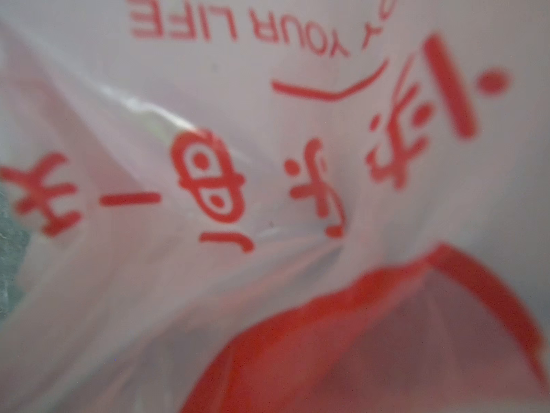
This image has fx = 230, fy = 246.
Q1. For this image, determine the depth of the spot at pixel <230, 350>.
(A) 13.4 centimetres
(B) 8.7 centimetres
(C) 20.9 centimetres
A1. A

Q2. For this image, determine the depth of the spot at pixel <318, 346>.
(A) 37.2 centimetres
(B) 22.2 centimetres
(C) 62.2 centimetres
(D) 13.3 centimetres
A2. D

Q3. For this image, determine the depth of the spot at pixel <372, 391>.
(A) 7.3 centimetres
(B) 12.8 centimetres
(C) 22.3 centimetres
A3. B

